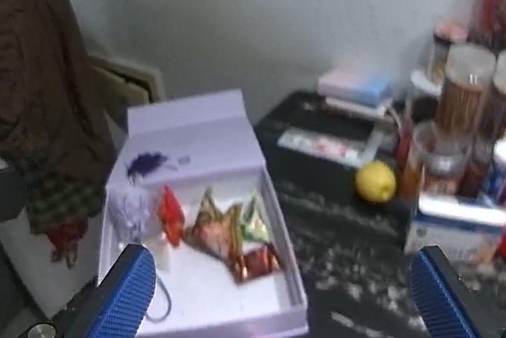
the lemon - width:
5.6 cm.
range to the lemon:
52.6 cm.
